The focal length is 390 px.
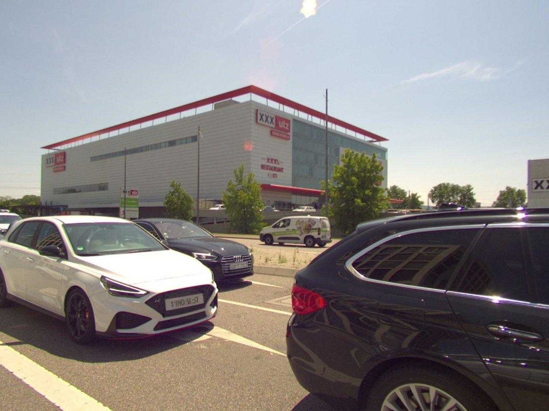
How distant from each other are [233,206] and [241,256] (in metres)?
35.0

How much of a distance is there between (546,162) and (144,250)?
3524 cm

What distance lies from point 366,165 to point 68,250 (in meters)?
32.8

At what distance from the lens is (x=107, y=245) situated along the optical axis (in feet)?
19.5

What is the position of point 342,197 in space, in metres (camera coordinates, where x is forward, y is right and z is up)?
(35.25, 5.89, 0.67)

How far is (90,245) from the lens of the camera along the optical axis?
6740 mm

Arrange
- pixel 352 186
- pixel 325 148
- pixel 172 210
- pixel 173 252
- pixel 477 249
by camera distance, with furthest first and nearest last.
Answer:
1. pixel 172 210
2. pixel 352 186
3. pixel 325 148
4. pixel 173 252
5. pixel 477 249

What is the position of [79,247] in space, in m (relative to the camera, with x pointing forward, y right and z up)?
(4.69, -2.46, -0.52)

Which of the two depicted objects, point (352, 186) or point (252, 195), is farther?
point (252, 195)

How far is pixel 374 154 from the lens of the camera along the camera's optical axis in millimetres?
34859

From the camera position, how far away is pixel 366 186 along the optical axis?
35035 mm

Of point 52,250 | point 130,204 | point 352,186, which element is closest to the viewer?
point 52,250

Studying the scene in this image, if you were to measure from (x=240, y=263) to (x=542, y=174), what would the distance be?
32.4 metres

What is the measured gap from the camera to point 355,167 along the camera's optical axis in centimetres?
3603

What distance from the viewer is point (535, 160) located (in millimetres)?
32658

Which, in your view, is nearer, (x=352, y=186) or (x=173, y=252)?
(x=173, y=252)

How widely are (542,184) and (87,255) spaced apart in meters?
35.7

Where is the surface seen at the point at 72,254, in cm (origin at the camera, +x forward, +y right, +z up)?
(452, -246, -58)

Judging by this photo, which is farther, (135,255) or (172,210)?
(172,210)

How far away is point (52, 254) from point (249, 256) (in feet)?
13.6

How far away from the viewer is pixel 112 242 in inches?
233

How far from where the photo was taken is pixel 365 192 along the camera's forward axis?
1328 inches

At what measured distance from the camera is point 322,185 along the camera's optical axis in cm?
3672
